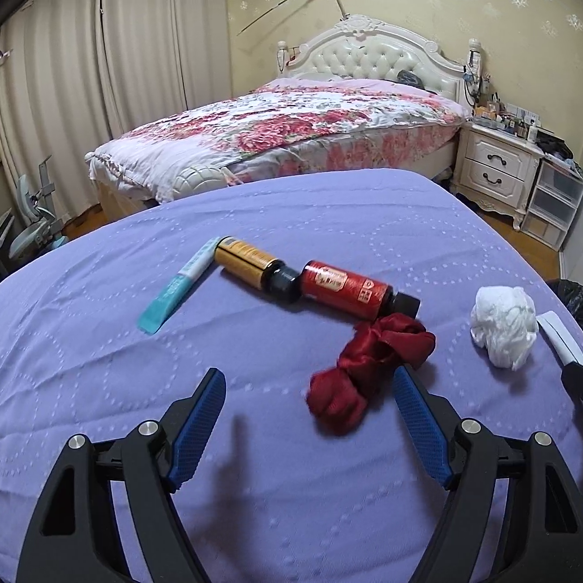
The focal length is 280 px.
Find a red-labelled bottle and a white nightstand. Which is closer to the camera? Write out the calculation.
Red-labelled bottle: at (355, 294), depth ≈ 15.2 cm
White nightstand: at (495, 171), depth ≈ 121.7 cm
Comparison: 15.2 < 121.7
Closer to the camera: red-labelled bottle
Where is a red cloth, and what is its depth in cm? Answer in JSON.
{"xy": [390, 343], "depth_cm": 11.9}
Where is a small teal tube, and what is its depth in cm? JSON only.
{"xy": [166, 302], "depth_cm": 17.5}
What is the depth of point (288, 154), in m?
0.507
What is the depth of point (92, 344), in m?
0.156
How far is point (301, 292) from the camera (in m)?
0.169
